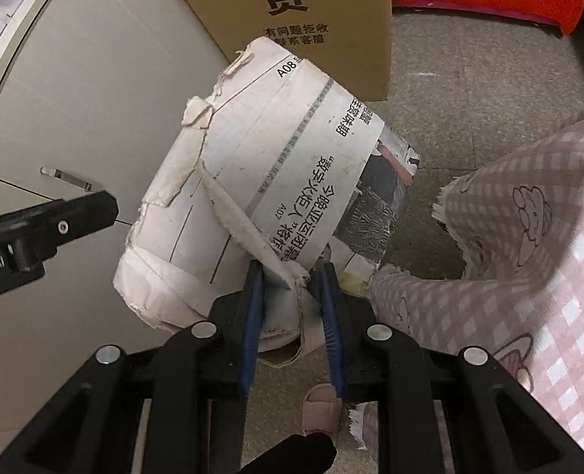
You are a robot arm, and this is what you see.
(1) I want to know how far the point at (114, 249) is from the camera. Use cm. Reply in plain English.
Solution: The depth of the point at (114, 249) is 50.9 cm.
(2) I'd like the distance from the camera to the point at (216, 130). Use cm. Reply in plain English.
Solution: The range from the camera to the point at (216, 130) is 11.6 cm.
(3) how far away is the point at (159, 404) from the camera in this shot
Use cm. Reply in plain English.
Solution: The depth of the point at (159, 404) is 5.4 cm.
(4) What's the depth of the point at (446, 292) in this frame? Use cm. Reply in plain English.
Solution: The point at (446, 292) sits 24.7 cm from the camera.
(5) Say which is nearer to the lens: the point at (92, 274) or the point at (351, 352). Reply in plain English.
Solution: In the depth comparison of the point at (92, 274) and the point at (351, 352), the closer one is the point at (351, 352).
